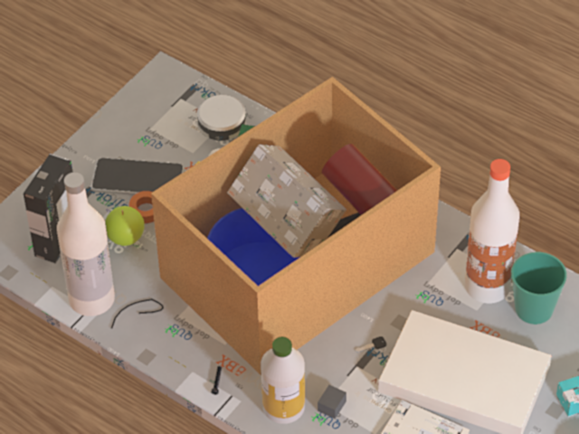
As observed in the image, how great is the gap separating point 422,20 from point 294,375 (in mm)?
1924

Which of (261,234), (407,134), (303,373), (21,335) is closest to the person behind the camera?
(303,373)

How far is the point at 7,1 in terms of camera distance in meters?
4.850

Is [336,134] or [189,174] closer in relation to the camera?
[189,174]

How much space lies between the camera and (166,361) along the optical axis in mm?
3199

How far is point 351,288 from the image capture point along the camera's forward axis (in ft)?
10.528

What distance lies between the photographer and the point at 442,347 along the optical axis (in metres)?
3.167

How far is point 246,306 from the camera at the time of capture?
3071 millimetres

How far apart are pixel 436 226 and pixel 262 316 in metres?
0.441

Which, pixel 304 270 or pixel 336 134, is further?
pixel 336 134

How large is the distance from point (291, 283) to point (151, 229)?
39.7cm

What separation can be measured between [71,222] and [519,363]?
0.739 m

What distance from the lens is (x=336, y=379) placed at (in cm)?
317.3

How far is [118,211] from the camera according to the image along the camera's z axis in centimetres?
331.9

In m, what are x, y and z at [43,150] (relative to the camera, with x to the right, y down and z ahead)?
(-0.561, -0.152, 4.545)

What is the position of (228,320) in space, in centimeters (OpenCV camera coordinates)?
(-9.7, 16.5, 316.3)

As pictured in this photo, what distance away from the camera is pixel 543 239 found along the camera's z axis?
14.320 ft
